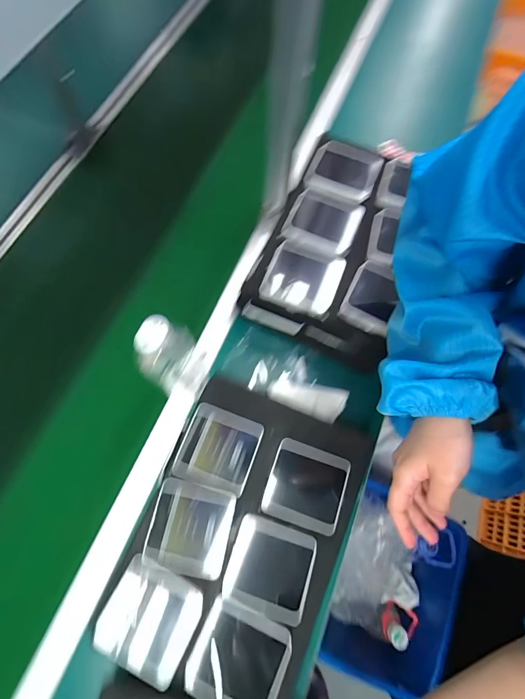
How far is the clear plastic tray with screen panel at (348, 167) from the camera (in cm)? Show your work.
Endpoints: (311, 159), (374, 182)
Actual size ≈ 11.1 cm
Apparent size = √((374 − 311)² + (182 − 159)²) = 67 px
Focal length ≈ 340 px
Depth = focal length × actual size / apparent size = 340 × 11.1 / 67 = 56.3 cm
